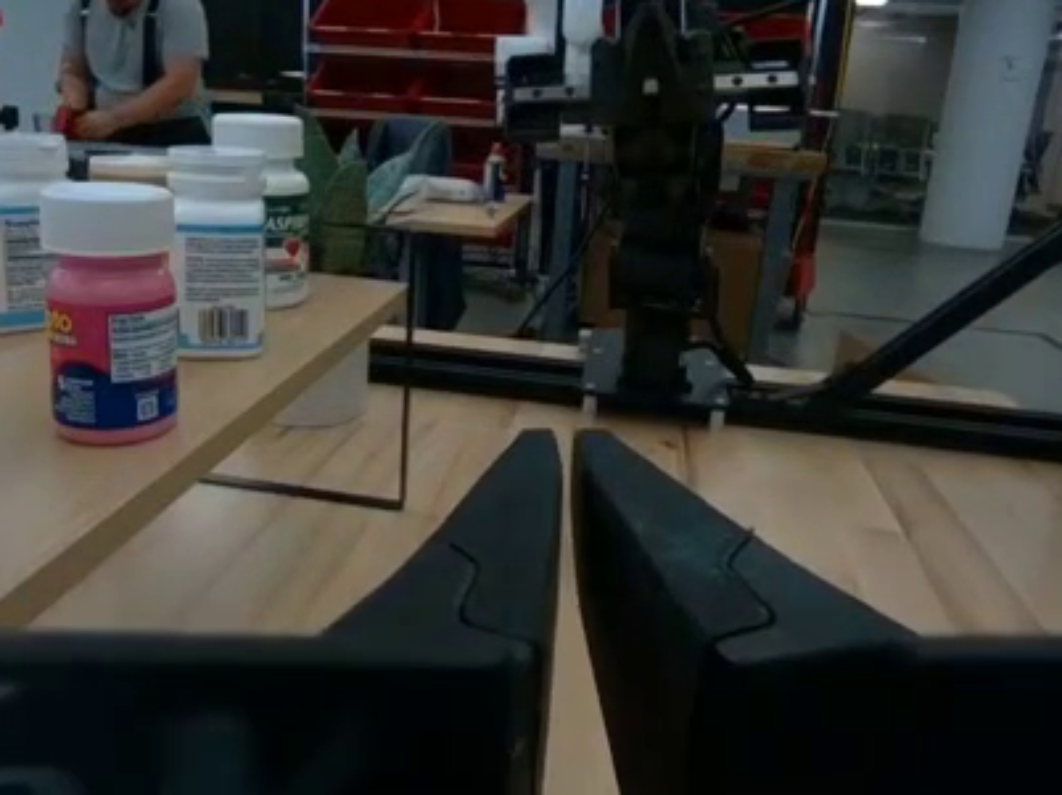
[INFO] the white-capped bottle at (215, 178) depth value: 34 cm
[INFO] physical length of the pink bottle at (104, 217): 8 cm
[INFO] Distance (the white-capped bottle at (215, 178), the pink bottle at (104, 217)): 9 cm
